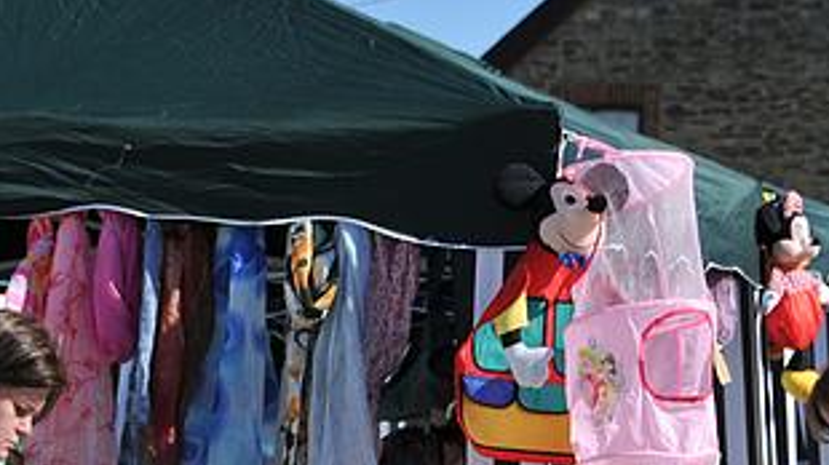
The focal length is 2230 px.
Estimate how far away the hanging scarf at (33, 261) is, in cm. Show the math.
Endpoints: (48, 216), (21, 313)
True size ≈ 27.8 cm
Size in the image = √((48 - 21)² + (313 - 216)²) = 101 px
Distance = focal length × true size / size in the image = 2230 × 27.8 / 101 = 613.8 cm
